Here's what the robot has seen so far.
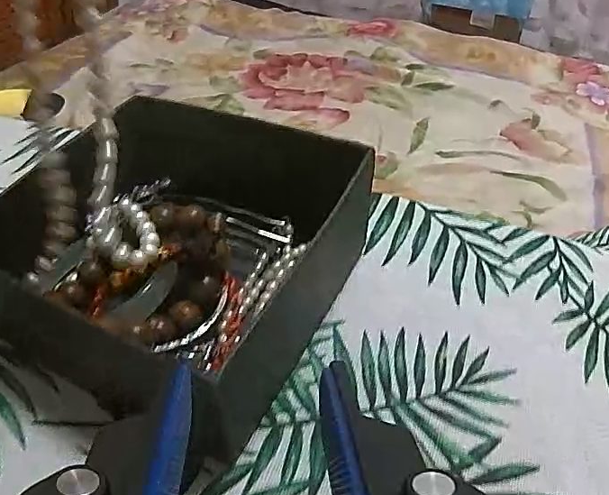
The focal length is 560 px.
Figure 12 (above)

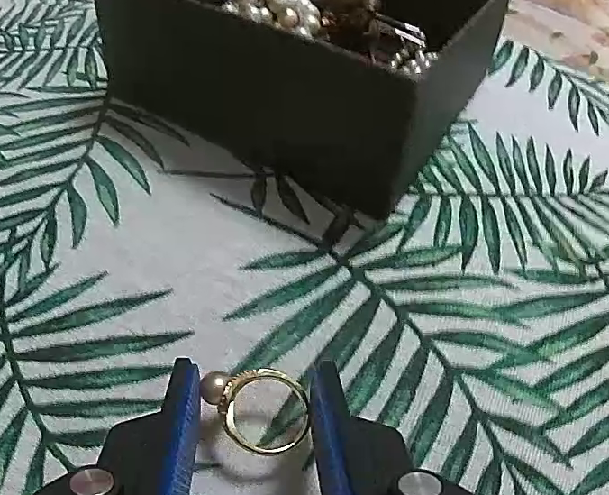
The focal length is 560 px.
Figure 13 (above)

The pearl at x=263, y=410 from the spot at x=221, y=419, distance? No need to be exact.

1 centimeter

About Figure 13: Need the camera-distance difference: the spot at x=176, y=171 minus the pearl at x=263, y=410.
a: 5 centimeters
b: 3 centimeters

a

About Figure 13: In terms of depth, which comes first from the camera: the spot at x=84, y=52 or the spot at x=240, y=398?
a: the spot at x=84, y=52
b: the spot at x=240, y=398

b

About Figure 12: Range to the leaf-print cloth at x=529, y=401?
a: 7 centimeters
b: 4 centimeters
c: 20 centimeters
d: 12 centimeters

c

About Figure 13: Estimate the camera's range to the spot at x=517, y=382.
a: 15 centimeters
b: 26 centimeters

a

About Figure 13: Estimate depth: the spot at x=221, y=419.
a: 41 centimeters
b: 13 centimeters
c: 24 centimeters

b

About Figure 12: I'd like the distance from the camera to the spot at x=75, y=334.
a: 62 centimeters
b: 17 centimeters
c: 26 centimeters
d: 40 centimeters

b

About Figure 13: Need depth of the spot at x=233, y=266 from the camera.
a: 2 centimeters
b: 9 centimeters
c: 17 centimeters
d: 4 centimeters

c

